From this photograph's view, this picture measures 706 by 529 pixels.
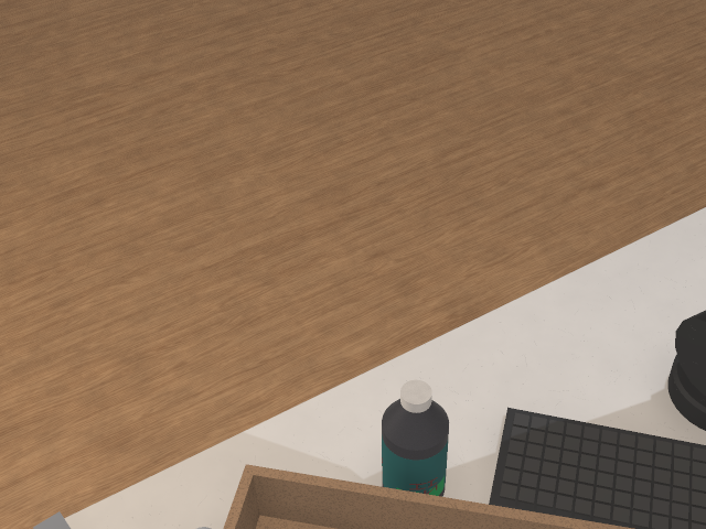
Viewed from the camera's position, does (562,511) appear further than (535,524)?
Yes

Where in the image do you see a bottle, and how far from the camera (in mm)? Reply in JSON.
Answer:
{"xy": [415, 442], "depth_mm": 932}

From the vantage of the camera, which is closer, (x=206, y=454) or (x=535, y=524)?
(x=535, y=524)

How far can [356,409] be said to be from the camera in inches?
43.64

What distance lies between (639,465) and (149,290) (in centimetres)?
145.3

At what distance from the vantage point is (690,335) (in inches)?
41.00

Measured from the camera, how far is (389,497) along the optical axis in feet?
3.07

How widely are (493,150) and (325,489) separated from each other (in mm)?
1781

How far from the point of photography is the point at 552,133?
265.0 centimetres

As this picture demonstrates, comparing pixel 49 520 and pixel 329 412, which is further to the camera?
pixel 329 412

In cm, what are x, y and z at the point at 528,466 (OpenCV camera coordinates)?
(18.6, 21.4, 102.5)

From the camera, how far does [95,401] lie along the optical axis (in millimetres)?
2008

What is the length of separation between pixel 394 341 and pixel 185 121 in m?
1.02

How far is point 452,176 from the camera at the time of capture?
252.3cm

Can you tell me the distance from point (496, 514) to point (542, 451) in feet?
0.48

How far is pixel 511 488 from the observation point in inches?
39.61

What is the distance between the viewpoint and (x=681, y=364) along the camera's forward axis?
1.07 m

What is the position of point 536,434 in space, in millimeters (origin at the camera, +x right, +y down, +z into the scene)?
(199, 185, 1055)
